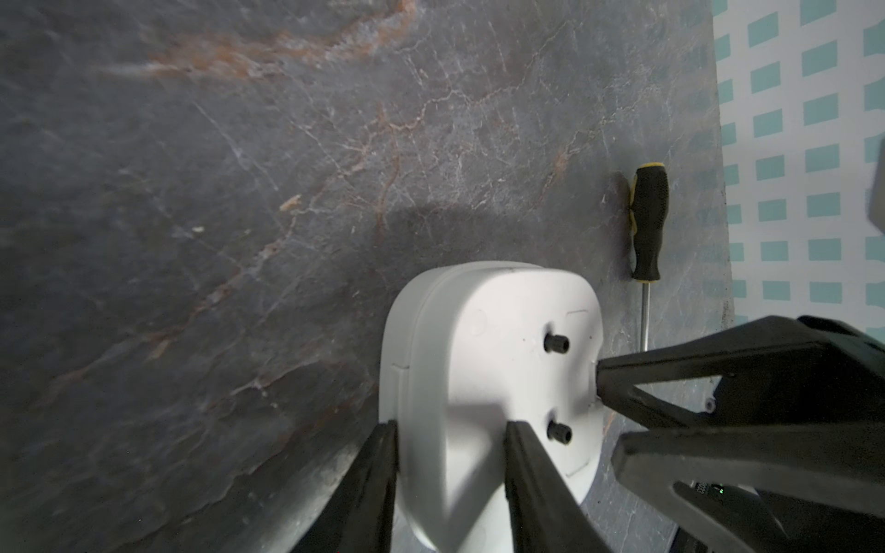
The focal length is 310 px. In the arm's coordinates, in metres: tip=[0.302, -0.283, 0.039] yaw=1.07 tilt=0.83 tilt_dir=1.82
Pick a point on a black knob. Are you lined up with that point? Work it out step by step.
Black knob: pixel (554, 342)
Where the gripper would land if it went straight down: (446, 443)
Gap right in the image ≈ 0.037 m
Gap up in the image ≈ 0.026 m
Image right, in the arm's axes = (cos(yaw), sin(yaw)) = (cos(1.07), sin(1.07)) = (0.480, 0.877)
Image up, in the arm's axes = (-sin(yaw), cos(yaw)) = (-0.877, 0.480)
Move = gap right · image right + gap up · image up = 0.037 · (0.480, 0.877) + 0.026 · (-0.877, 0.480) = (-0.005, 0.045) m
New position = tip + move = (0.302, -0.283) + (-0.005, 0.045) = (0.297, -0.238) m
Distance to move = √((-0.005)² + 0.045²) = 0.045 m
Lined up (within 0.02 m)? 0.045 ≥ 0.02, so no
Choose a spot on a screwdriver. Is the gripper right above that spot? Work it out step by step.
Screwdriver: pixel (650, 192)
Where the gripper would land if it went straight down: (446, 443)
Gap right in the image ≈ 0.190 m
Gap up in the image ≈ 0.107 m
Image right, in the arm's axes = (cos(yaw), sin(yaw)) = (cos(1.07), sin(1.07)) = (0.480, 0.877)
Image up, in the arm's axes = (-sin(yaw), cos(yaw)) = (-0.877, 0.480)
Move = gap right · image right + gap up · image up = 0.190 · (0.480, 0.877) + 0.107 · (-0.877, 0.480) = (-0.003, 0.218) m
New position = tip + move = (0.302, -0.283) + (-0.003, 0.218) = (0.299, -0.065) m
Distance to move = √((-0.003)² + 0.218²) = 0.218 m
Lined up (within 0.02 m)? 0.218 ≥ 0.02, so no
